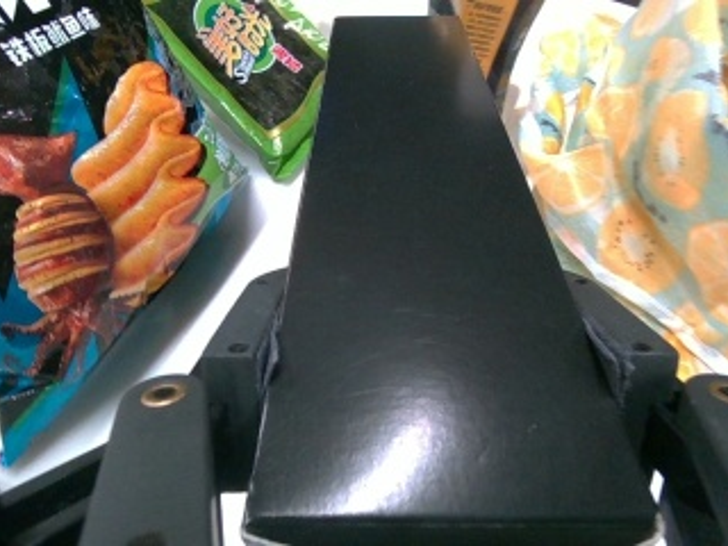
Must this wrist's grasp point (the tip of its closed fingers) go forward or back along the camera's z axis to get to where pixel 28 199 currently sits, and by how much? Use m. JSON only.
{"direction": "forward", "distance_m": 0.032}

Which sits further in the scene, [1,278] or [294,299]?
[1,278]

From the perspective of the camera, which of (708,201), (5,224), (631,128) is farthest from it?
(631,128)

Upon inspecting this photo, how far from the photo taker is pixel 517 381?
72mm

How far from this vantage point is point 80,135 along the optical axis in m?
0.15

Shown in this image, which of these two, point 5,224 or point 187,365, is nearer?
point 5,224

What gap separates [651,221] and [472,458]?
0.21 metres

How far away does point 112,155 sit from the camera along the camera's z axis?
6.43 inches

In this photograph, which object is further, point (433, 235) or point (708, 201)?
point (708, 201)

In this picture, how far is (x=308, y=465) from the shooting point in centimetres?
6.2

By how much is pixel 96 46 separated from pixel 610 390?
17.4 cm

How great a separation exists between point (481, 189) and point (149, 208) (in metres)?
0.12

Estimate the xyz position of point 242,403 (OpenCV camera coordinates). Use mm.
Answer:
(-17, 19, 71)

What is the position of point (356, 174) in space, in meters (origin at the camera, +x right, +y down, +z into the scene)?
(-0.002, -0.022, 0.111)

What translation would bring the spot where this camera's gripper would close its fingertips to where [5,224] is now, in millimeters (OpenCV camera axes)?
(-115, -22, 30)

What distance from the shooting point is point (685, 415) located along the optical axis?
0.07 meters

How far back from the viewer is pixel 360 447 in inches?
2.50

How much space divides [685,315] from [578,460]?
19.5cm

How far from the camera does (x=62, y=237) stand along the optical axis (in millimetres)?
154

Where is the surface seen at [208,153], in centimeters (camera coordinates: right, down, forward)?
(-6.4, -4.9, 20.2)

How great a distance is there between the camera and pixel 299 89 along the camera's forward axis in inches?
11.79

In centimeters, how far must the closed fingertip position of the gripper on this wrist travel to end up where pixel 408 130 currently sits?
4.8

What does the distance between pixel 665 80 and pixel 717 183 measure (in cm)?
5.3

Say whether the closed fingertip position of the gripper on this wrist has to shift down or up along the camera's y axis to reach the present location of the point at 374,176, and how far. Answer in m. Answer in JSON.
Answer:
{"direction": "up", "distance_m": 0.029}

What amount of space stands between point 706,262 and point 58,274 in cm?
24.4

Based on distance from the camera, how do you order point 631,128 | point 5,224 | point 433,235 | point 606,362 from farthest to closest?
point 631,128, point 5,224, point 433,235, point 606,362

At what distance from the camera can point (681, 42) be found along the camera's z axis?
0.671ft
